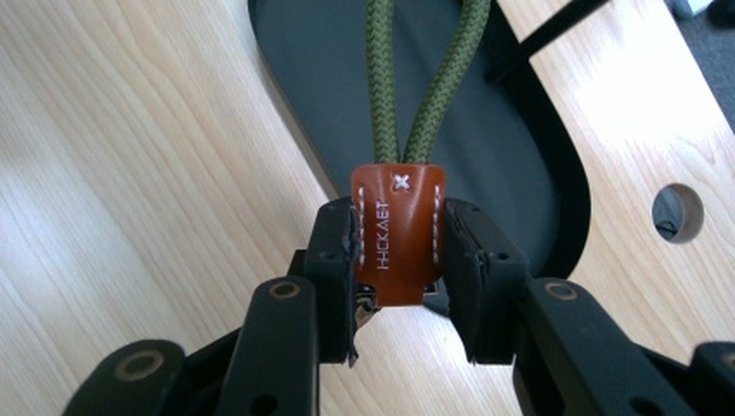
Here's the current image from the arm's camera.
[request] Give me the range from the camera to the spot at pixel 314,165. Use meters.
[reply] 0.255 metres
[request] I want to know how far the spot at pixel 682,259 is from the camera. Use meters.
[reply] 0.300 metres
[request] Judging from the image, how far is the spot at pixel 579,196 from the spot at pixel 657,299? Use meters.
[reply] 0.120 metres
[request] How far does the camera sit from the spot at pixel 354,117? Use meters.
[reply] 0.261 metres
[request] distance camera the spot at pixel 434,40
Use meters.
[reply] 0.271 metres
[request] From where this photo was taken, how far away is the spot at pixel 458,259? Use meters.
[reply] 0.087 metres
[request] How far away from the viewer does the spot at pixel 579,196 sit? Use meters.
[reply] 0.259 metres
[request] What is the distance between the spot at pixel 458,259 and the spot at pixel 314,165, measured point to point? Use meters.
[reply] 0.181 metres
